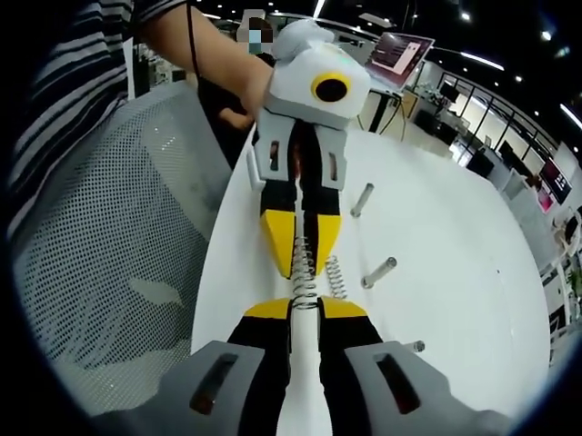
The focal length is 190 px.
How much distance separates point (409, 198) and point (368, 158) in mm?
138

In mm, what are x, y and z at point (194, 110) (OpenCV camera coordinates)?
(-146, -147, 210)

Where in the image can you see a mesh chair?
[110, 236]

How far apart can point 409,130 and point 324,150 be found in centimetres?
440.6

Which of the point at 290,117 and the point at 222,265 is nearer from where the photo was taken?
the point at 290,117

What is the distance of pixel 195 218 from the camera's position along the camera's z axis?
228 millimetres

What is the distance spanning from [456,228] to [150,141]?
0.548 metres

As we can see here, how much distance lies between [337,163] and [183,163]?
186mm

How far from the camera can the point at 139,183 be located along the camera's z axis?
14.2cm

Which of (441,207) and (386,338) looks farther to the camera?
(441,207)

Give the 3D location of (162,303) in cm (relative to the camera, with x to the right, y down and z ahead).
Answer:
(-14.8, 9.6, 15.3)

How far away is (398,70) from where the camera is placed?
1.416 feet

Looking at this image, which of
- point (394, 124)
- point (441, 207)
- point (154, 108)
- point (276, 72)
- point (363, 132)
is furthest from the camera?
point (394, 124)

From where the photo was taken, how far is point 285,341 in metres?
0.065

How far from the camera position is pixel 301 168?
0.598 ft

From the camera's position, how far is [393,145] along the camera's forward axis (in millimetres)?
518

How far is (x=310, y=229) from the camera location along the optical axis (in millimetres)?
148

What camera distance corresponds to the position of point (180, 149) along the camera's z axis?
0.198 metres
